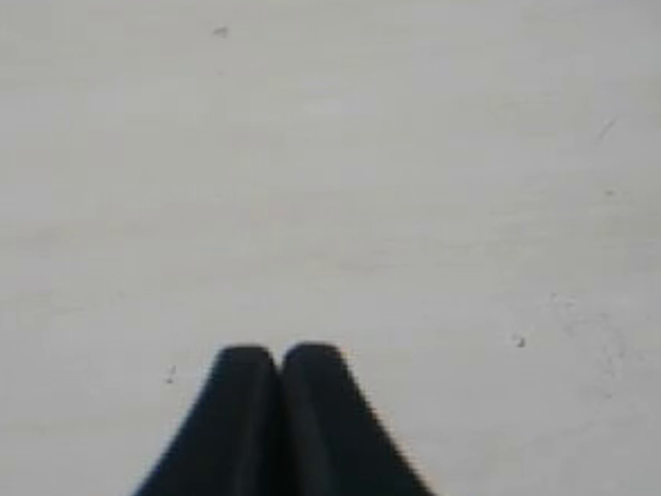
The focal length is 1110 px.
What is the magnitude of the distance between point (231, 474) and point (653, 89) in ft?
1.339

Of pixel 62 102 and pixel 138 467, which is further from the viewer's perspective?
pixel 62 102

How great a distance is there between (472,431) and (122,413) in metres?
0.106

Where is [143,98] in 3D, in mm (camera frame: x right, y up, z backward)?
(-82, 65, -479)

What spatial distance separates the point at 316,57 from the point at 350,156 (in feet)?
0.254

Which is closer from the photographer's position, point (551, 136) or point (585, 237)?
point (585, 237)

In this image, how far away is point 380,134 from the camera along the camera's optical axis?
1.479 feet

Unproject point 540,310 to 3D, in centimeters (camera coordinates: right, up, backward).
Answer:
(6.8, -2.0, -37.1)

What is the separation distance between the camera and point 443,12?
52.0cm

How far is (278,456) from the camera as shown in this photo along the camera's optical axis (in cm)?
9.6

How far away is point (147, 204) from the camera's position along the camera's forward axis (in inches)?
16.65

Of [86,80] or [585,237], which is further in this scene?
[86,80]

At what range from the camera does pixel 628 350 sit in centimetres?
35.8

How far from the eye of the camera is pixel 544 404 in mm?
341

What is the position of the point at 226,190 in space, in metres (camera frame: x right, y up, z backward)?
(-0.040, 0.022, -0.428)

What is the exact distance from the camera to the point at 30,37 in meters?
0.522

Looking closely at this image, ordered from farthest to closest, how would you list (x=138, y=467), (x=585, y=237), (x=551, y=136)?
(x=551, y=136) > (x=585, y=237) > (x=138, y=467)

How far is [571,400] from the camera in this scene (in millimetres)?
343

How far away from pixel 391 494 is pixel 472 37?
17.13 inches

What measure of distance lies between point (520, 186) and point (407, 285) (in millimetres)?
69

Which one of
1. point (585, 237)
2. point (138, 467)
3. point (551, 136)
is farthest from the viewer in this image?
point (551, 136)

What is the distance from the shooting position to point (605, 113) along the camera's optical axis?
45.4 centimetres
